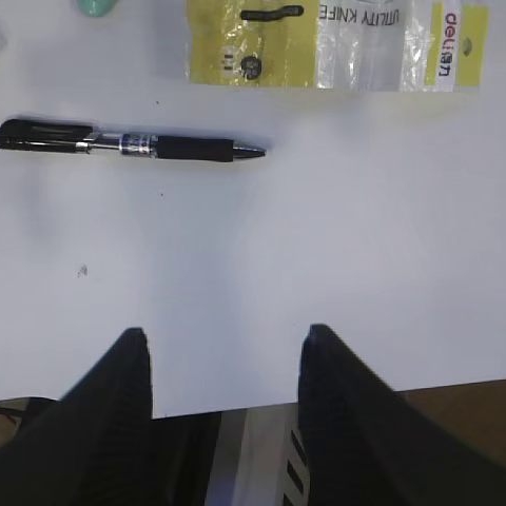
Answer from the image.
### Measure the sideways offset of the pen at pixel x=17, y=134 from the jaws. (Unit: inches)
4.0 inches left.

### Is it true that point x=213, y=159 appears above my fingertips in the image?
Yes.

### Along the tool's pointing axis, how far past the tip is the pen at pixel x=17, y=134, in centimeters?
16.5 centimeters.

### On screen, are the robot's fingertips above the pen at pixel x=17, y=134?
No.

